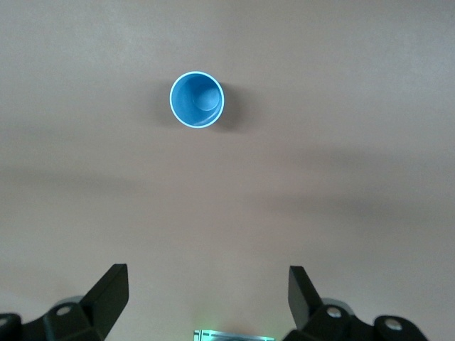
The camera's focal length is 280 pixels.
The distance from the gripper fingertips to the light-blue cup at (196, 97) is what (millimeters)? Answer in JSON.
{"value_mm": 385}

